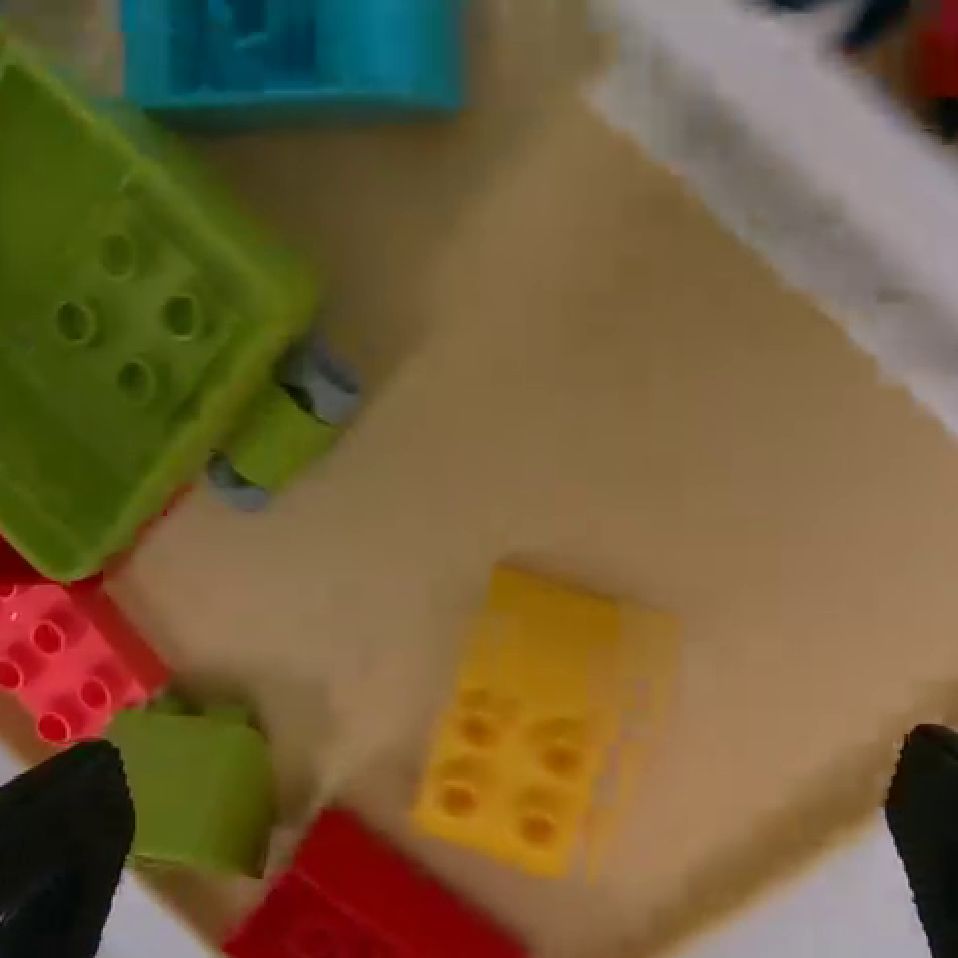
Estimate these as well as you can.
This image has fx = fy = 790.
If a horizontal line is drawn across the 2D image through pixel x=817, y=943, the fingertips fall above it.
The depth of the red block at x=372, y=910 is 17.4 centimetres.
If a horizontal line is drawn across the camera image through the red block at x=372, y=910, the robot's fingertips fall above it.
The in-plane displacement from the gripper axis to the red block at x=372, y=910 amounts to 3.1 centimetres left and 8.8 centimetres down.
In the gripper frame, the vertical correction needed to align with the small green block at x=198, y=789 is 6.3 centimetres down.
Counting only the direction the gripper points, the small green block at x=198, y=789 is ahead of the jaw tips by 5.6 centimetres.
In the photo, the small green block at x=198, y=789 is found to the left of the gripper.
